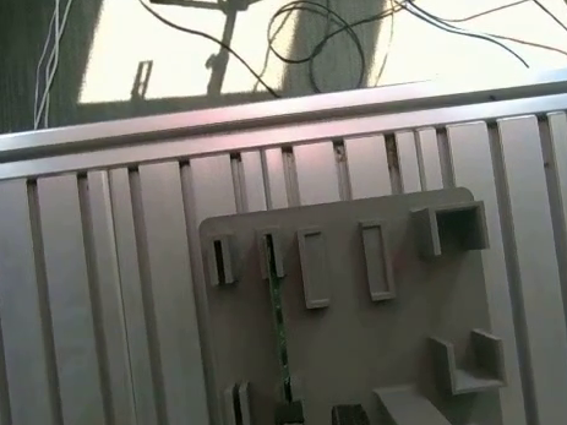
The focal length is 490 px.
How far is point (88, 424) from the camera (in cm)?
36.7
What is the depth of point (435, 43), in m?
1.229
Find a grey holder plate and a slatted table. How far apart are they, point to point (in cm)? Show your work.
Grey holder plate: at (387, 342), depth: about 36.0 cm
Slatted table: at (55, 304), depth: about 37.0 cm
Gap in the image plane: about 25.3 cm
Depth gap = 37.0 - 36.0 = 1.0 cm
Straight-line distance = sqrt(gap in the image plane^2 + depth gap^2) = sqrt(25.3^2 + 1.0^2) = 25.3 cm
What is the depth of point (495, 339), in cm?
32.4
